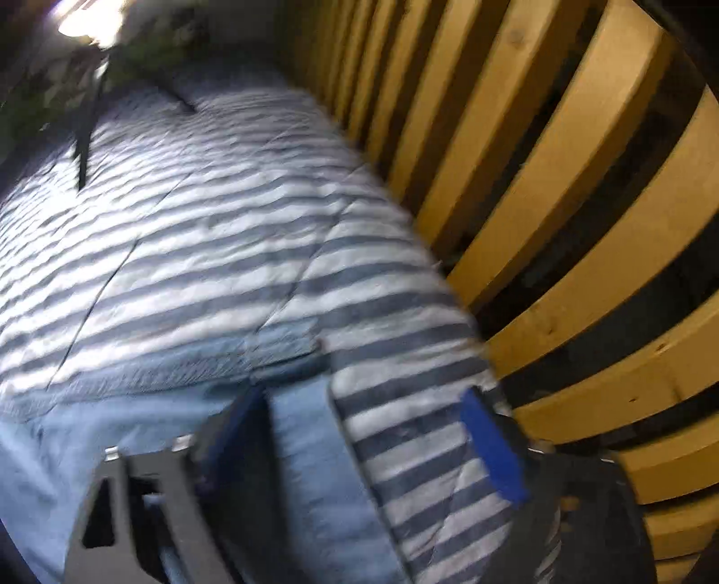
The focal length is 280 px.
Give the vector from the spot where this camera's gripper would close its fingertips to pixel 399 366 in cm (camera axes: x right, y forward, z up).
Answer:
(1.8, 0.4, 0.7)

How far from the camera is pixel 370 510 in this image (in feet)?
0.315

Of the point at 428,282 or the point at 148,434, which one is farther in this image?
the point at 428,282

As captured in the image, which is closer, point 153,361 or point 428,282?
point 153,361

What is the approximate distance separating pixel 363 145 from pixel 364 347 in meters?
0.203

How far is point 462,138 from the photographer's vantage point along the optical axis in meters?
0.133

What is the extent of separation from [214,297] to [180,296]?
21 millimetres

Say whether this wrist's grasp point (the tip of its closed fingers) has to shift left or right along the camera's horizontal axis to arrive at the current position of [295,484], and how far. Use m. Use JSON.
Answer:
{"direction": "left", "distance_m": 0.028}

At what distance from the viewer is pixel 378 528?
0.092 meters

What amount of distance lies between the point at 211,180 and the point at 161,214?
0.048 meters

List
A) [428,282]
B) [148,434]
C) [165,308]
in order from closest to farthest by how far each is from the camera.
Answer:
[148,434] < [165,308] < [428,282]

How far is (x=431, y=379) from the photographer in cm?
13.2

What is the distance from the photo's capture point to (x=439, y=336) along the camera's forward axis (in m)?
0.146

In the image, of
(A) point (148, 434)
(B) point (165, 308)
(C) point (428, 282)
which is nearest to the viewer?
(A) point (148, 434)

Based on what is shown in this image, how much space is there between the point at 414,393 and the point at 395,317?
0.041 meters

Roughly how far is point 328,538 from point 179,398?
0.091 m

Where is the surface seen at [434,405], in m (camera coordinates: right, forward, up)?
(0.037, 0.126, -0.049)

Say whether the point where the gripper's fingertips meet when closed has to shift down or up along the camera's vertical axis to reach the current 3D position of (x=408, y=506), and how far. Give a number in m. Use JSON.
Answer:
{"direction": "down", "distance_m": 0.053}

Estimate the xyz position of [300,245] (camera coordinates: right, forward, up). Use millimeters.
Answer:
(-34, 159, 36)

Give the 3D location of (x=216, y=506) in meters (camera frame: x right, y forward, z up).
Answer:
(-0.037, 0.051, -0.052)

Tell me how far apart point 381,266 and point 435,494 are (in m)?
0.127

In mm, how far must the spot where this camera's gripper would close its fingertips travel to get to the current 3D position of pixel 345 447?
33

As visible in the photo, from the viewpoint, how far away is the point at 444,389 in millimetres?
131

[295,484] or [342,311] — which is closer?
[295,484]

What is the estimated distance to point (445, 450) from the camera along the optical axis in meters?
0.115

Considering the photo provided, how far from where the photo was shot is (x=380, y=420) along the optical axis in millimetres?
118

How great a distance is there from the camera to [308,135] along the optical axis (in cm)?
22.7
